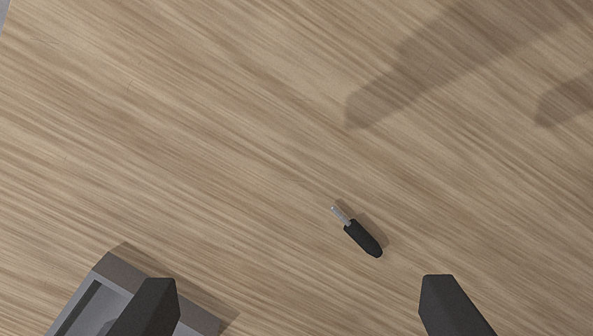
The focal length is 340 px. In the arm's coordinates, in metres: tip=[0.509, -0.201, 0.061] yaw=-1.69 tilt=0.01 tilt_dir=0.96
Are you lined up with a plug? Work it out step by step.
Plug: pixel (359, 234)
Where the gripper would land: (298, 188)
Gap right in the picture ≈ 0.039 m
Gap up in the picture ≈ -0.028 m
Picture right, in the arm's axes = (cos(yaw), sin(yaw)) = (cos(-1.69), sin(-1.69)) = (-0.119, -0.993)
Picture up, in the arm's axes = (-sin(yaw), cos(yaw)) = (0.993, -0.119)
Move = gap right * picture right + gap up * picture up = 0.039 * (-0.119, -0.993) + (-0.028) * (0.993, -0.119) = (-0.032, -0.035) m
New position = tip + move = (0.509, -0.201) + (-0.032, -0.035) = (0.477, -0.236) m
Distance to move = sqrt((-0.032)^2 + (-0.035)^2) = 0.047 m
Lined up (within 0.02 m)? 0.047 >= 0.02, so no
